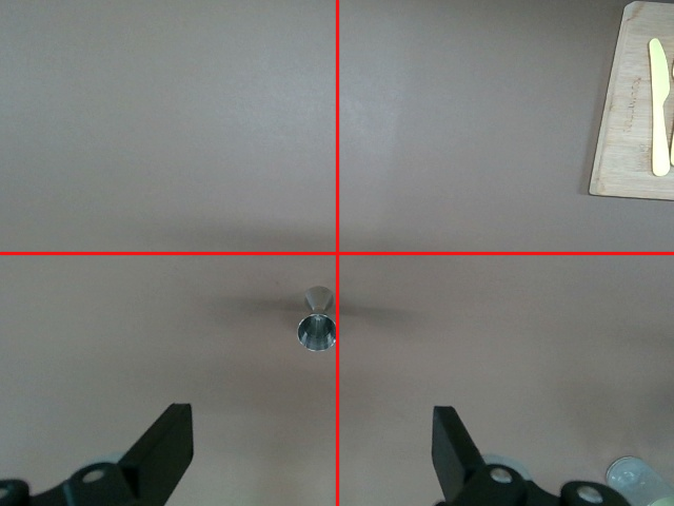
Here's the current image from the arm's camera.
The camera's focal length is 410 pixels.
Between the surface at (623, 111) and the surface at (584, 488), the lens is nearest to the surface at (584, 488).
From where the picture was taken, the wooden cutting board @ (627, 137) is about 53.5 cm away.
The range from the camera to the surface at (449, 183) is 55.8 cm.
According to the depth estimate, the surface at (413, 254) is 58.2 cm from the camera.
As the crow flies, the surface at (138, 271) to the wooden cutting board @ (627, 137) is 68.6 cm.
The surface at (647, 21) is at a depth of 50.1 cm.
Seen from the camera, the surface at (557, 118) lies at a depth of 54.2 cm.
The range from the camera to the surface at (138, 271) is 56.8 cm.
